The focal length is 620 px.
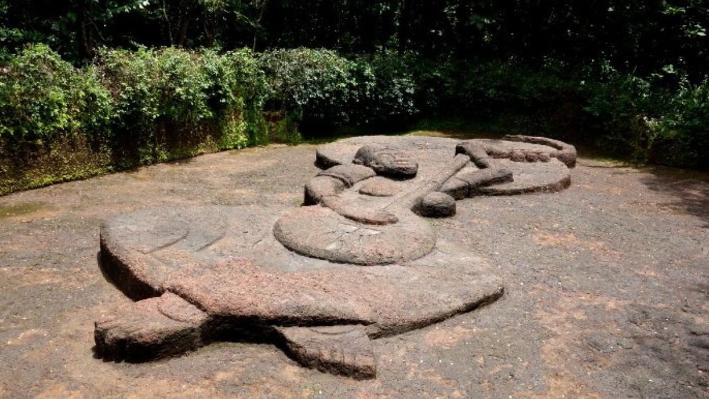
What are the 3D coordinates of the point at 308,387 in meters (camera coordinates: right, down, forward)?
(-0.25, 1.03, 3.39)

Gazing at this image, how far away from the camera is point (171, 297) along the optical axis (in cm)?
395

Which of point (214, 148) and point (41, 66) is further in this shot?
point (214, 148)

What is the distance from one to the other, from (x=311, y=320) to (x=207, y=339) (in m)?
0.65

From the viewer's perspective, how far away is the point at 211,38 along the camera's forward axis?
12.7 metres

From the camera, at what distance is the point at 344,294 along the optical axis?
4074 mm

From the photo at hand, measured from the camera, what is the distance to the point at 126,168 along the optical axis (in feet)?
26.5

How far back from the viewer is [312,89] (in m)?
10.4

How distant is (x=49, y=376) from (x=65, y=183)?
4448 mm

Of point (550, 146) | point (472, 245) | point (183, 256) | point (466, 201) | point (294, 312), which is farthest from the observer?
point (550, 146)

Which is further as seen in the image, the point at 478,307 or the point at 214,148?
the point at 214,148

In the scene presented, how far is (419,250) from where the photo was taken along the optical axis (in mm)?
4887

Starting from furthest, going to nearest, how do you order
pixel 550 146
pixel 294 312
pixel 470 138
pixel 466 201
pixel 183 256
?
pixel 470 138 > pixel 550 146 > pixel 466 201 > pixel 183 256 > pixel 294 312

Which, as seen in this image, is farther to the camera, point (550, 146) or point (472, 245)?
point (550, 146)

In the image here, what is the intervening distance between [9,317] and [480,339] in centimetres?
316

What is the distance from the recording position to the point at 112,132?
25.9ft

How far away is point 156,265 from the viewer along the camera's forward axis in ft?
14.4

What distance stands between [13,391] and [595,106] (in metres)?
9.42

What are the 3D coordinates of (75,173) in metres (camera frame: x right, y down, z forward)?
(-3.39, -0.32, 7.53)

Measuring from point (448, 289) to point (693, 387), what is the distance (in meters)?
1.56

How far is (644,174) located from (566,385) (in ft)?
19.5

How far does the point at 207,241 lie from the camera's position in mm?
4934

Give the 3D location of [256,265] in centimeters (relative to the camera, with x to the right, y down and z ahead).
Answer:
(-72, 48, 455)
